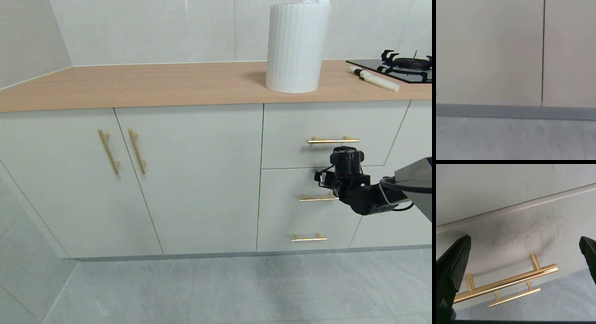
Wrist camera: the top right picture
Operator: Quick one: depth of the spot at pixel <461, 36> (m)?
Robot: I'd say 0.758 metres.
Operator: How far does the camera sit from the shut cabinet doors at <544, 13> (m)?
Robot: 0.701 metres.
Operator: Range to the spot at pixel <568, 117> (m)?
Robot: It's roughly 1.016 metres from the lens.
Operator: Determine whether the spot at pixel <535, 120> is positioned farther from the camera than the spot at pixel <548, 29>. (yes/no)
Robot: yes
